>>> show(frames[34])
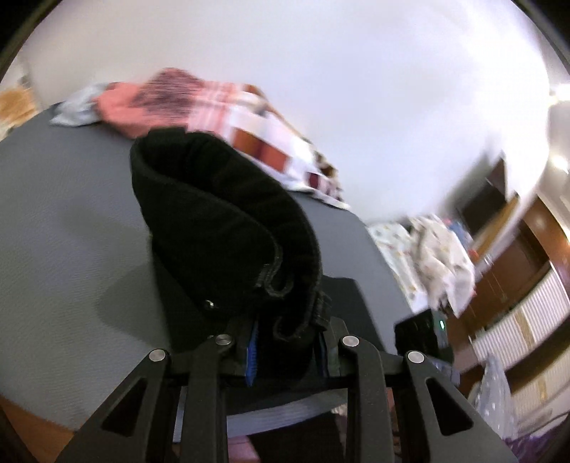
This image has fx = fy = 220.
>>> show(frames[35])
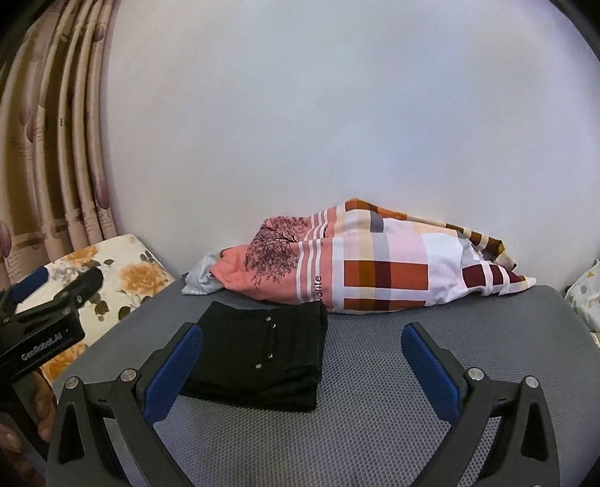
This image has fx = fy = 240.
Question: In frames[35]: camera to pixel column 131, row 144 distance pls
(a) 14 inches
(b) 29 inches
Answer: b

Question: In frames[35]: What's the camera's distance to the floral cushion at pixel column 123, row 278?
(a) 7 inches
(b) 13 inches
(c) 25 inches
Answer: c

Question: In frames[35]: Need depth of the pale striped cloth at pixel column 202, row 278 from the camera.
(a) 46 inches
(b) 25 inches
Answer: b

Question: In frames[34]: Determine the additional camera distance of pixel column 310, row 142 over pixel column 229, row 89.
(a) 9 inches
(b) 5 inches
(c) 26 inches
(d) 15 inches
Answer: a

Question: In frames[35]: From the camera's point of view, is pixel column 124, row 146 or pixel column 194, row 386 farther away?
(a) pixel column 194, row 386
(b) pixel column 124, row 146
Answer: b

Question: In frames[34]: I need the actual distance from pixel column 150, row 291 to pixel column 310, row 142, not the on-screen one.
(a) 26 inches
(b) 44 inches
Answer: a

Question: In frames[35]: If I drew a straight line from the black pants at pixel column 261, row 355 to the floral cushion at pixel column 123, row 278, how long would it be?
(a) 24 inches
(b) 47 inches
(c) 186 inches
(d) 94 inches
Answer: a

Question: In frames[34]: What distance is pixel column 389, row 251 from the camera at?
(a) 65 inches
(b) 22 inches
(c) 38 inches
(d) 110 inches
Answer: c

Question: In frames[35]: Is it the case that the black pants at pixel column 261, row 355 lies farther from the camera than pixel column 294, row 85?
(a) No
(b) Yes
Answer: a

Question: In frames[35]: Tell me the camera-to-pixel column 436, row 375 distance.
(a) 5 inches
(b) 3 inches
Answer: b

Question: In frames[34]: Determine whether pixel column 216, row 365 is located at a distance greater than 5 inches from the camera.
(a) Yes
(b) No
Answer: b

